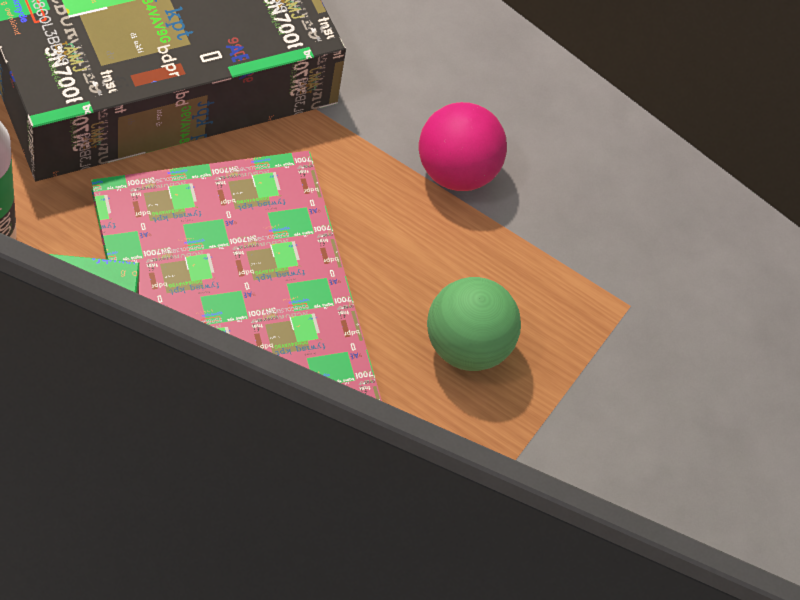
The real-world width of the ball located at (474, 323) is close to 6 cm.
